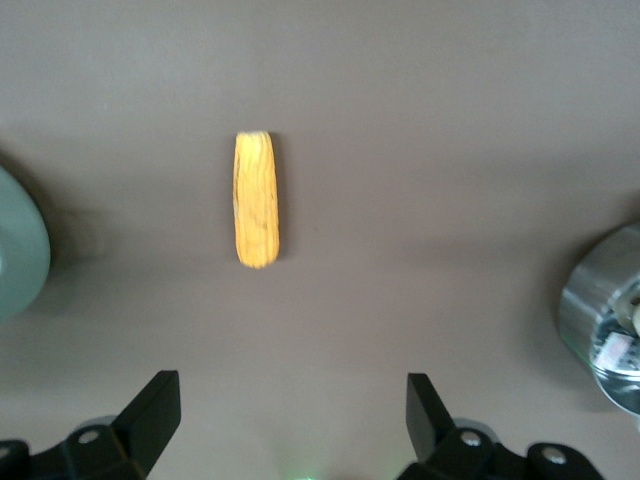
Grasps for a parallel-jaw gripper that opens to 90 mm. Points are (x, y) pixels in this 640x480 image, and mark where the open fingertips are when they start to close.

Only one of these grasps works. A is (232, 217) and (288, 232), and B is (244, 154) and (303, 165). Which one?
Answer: A

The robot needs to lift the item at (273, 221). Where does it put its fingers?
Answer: [[230, 197], [287, 198]]

